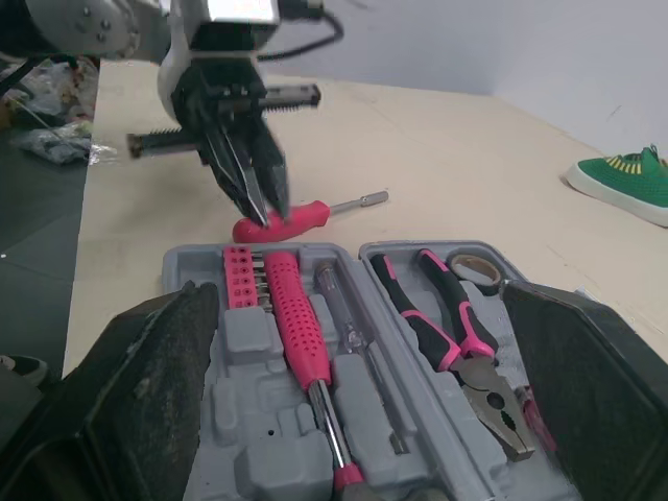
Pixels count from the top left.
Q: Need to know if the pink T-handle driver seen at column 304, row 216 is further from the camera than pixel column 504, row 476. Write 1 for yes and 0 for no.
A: 1
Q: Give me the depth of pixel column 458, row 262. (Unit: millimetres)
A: 311 mm
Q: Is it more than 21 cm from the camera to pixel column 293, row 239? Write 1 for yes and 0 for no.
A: 1
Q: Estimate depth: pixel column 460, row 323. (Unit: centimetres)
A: 24.0 cm
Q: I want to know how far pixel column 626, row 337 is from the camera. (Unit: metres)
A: 0.065 m
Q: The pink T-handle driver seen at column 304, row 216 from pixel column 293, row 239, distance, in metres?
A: 0.020 m
